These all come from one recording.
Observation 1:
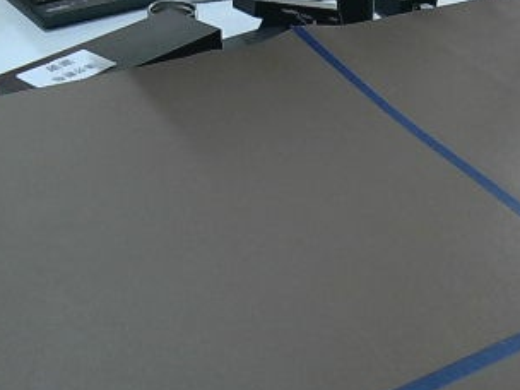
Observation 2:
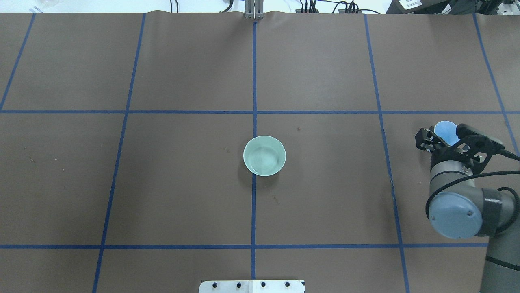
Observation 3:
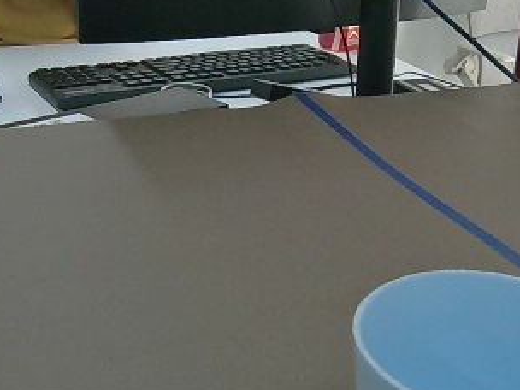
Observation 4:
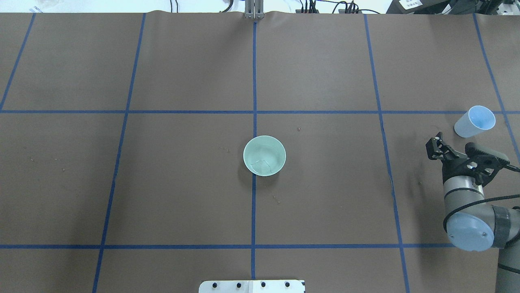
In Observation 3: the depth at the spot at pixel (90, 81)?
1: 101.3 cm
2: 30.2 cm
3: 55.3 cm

1

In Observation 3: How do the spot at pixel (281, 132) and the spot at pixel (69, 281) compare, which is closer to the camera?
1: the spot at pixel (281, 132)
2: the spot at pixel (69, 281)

2

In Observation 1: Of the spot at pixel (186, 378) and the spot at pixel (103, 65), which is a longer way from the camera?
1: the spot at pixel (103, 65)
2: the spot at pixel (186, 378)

1

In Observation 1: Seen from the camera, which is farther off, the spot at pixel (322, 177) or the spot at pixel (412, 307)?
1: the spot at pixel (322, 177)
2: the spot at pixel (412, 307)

1

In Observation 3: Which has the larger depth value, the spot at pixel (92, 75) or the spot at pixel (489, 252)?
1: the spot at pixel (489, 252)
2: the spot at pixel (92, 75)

2

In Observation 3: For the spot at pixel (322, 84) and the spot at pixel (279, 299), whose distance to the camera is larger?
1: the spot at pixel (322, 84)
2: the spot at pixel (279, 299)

1

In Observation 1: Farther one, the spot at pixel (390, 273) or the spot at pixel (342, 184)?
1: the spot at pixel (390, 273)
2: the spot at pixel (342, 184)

2

